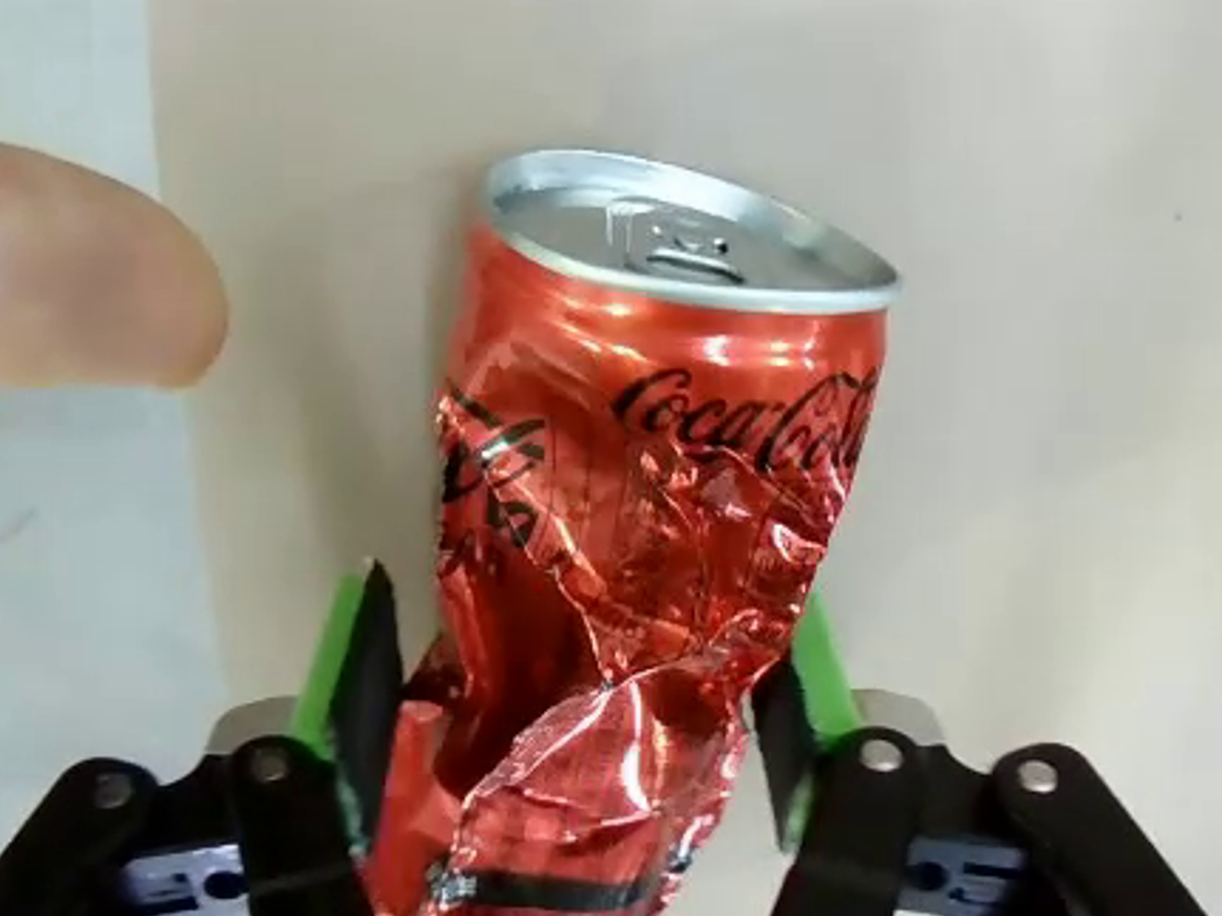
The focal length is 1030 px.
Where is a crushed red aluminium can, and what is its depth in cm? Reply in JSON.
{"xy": [653, 412], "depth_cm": 10.4}
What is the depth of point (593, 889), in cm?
12.7
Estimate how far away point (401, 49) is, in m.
0.133
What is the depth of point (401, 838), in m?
0.129
